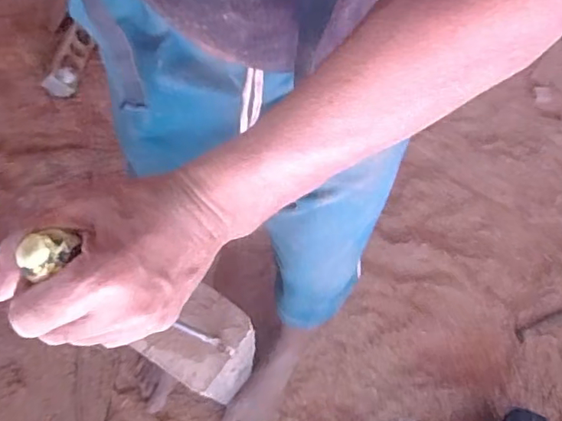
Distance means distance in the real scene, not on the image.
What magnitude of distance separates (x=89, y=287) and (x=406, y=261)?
0.896 metres

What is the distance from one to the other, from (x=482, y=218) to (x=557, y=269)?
0.187 m

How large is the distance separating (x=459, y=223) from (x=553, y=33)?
0.938 meters

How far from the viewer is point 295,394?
996 millimetres

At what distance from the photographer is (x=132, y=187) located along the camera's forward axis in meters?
0.325

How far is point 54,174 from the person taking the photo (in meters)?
1.127

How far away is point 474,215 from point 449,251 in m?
0.132

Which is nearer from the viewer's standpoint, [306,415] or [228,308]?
[228,308]

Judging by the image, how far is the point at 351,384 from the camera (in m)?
0.988

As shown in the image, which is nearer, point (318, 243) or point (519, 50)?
point (519, 50)

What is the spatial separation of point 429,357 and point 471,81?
2.673 ft

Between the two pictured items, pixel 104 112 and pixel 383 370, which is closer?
pixel 383 370

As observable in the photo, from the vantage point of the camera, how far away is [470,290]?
1061 mm

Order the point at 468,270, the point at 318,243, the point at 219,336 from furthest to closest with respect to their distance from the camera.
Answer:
the point at 468,270, the point at 318,243, the point at 219,336

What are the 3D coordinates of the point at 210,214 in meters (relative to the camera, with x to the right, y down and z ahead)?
(-0.040, 0.003, 0.326)

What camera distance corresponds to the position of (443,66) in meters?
0.275

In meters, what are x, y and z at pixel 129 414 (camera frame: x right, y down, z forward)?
(-0.260, 0.356, 0.968)

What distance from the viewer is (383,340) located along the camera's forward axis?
1016 millimetres

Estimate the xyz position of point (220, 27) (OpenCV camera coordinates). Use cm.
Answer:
(-4.3, -13.6, 41.8)

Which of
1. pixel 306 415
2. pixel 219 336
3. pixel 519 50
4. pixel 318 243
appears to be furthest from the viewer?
pixel 306 415

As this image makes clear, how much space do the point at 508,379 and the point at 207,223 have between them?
0.844 metres

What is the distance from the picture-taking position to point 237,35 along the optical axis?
0.424 meters

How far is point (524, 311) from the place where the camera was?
3.409 feet
